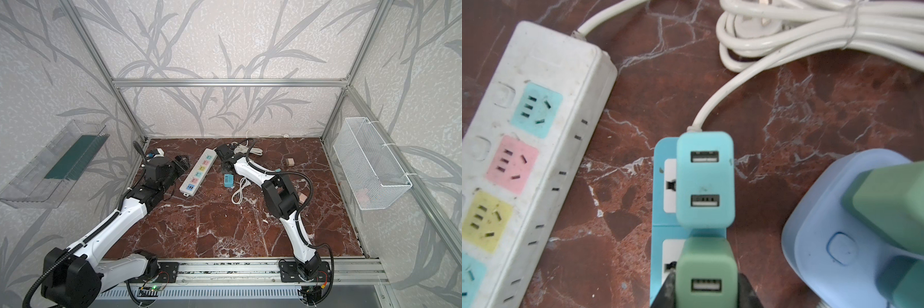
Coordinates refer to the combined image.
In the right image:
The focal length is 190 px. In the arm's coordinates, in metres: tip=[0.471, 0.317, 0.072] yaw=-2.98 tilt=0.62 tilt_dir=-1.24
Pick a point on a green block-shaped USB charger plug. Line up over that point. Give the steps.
Green block-shaped USB charger plug: pixel (705, 266)
Spot straight below the gripper: (701, 282)
Error right in the image ~ 0.004 m
Error up in the image ~ 0.013 m
Image right, in the arm's axes = (cos(yaw), sin(yaw)) = (cos(-2.98), sin(-2.98)) = (-0.987, -0.161)
Image up, in the arm's axes = (-sin(yaw), cos(yaw)) = (0.161, -0.987)
Move = error right * image right + error up * image up = 0.004 * (-0.987, -0.161) + 0.013 * (0.161, -0.987) = (-0.002, -0.013) m
New position = tip + move = (0.471, 0.317) + (-0.002, -0.013) = (0.469, 0.304) m
Distance to move = sqrt((-0.002)**2 + (-0.013)**2) = 0.013 m
Lined up to begin with (within 0.02 m)? 0.013 < 0.02, so yes
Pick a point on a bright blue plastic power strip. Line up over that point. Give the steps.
Bright blue plastic power strip: pixel (660, 183)
Spot straight below the gripper: (701, 282)
Error right in the image ~ -0.030 m
Error up in the image ~ 0.047 m
Image right, in the arm's axes = (cos(yaw), sin(yaw)) = (cos(-2.98), sin(-2.98)) = (-0.987, -0.161)
Image up, in the arm's axes = (-sin(yaw), cos(yaw)) = (0.161, -0.987)
Move = error right * image right + error up * image up = -0.030 * (-0.987, -0.161) + 0.047 * (0.161, -0.987) = (0.037, -0.042) m
New position = tip + move = (0.471, 0.317) + (0.037, -0.042) = (0.508, 0.275) m
Distance to move = sqrt(0.037**2 + (-0.042)**2) = 0.056 m
Lined up to begin with (within 0.02 m)? 0.056 >= 0.02, so no
